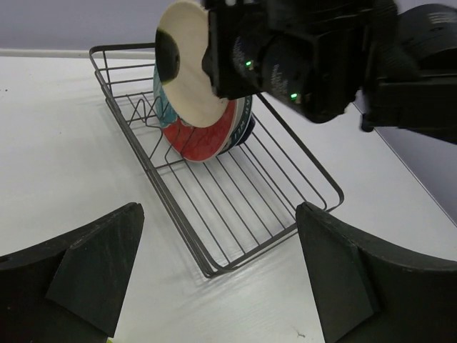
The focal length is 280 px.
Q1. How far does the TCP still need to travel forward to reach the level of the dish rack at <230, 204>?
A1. 186 mm

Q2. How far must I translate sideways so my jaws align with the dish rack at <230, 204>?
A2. 7 mm to the right

